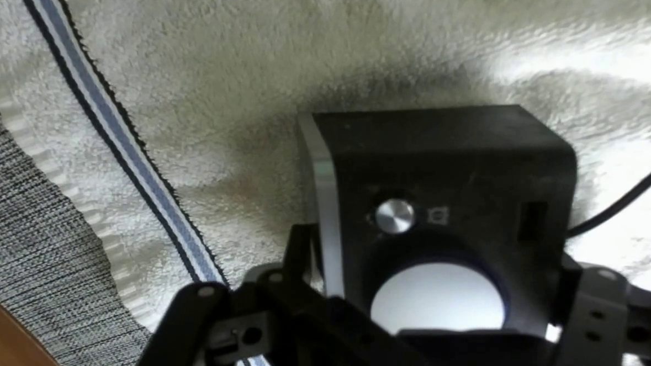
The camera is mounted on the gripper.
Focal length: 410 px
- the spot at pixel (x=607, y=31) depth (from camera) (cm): 15
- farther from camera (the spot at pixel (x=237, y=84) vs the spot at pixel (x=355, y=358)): spot at pixel (x=237, y=84)
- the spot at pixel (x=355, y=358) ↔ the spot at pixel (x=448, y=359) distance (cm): 2
